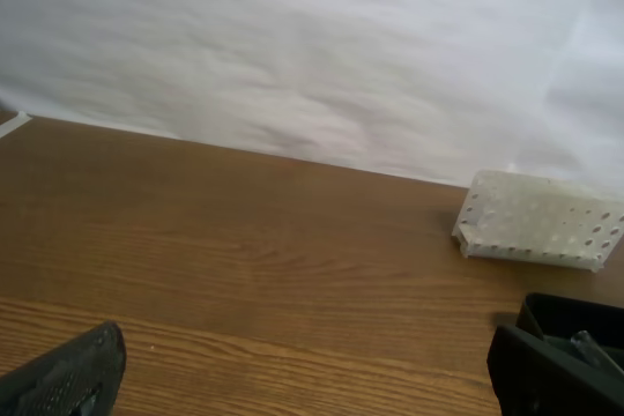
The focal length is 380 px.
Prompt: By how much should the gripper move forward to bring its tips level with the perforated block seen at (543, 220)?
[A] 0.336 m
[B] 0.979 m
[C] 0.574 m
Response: [A]

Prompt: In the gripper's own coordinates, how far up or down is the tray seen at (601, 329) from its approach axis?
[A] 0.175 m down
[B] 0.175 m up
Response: [A]

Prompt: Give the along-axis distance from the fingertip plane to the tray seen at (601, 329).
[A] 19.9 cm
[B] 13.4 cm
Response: [A]

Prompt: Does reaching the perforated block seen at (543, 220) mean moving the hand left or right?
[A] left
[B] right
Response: [B]

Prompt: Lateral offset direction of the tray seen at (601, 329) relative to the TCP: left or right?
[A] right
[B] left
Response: [A]

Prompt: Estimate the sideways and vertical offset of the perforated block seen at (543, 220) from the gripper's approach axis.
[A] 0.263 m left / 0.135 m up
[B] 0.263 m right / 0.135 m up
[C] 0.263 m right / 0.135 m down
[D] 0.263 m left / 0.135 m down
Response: [C]

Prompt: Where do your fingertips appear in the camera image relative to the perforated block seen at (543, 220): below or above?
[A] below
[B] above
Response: [A]

